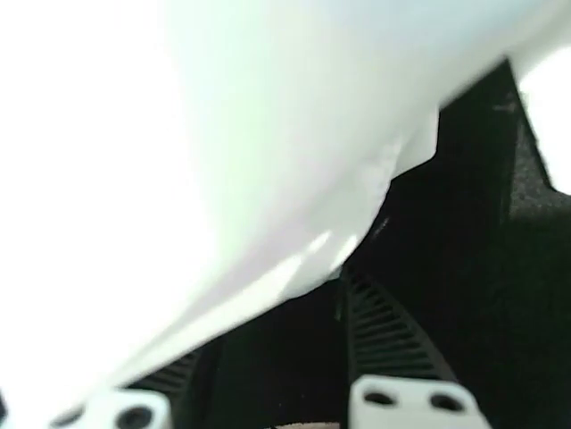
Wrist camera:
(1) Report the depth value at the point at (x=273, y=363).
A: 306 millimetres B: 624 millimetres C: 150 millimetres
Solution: C
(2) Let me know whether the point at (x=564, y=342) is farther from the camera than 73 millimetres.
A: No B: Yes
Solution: B
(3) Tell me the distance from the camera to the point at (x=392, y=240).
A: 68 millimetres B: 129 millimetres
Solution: B
